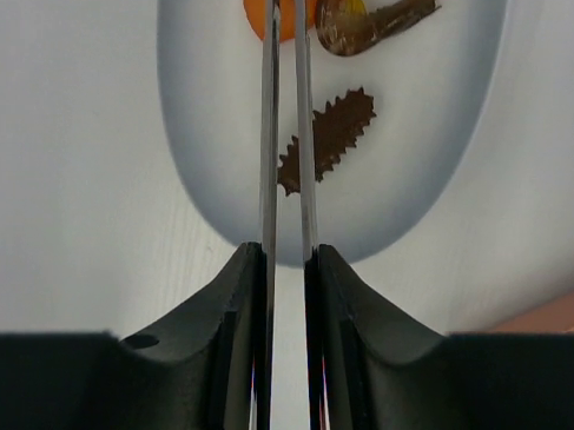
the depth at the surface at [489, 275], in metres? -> 0.29 metres.
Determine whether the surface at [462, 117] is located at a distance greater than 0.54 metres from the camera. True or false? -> False.
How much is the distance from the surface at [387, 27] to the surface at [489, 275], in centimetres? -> 17 centimetres.
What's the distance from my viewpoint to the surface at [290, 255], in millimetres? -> 280 millimetres.
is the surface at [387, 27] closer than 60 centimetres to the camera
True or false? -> True.
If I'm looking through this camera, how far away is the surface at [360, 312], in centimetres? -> 9 centimetres.
